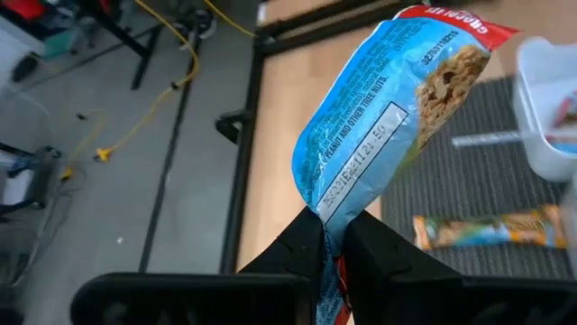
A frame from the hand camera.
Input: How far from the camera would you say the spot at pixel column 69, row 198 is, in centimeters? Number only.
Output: 242.9
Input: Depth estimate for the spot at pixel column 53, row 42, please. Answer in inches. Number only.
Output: 139.8
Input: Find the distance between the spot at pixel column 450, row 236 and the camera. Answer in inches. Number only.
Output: 12.6
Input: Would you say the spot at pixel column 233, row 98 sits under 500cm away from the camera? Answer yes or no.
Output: yes
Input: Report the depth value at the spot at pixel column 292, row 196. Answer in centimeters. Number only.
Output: 46.3
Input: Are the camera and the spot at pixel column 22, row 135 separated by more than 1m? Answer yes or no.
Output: yes
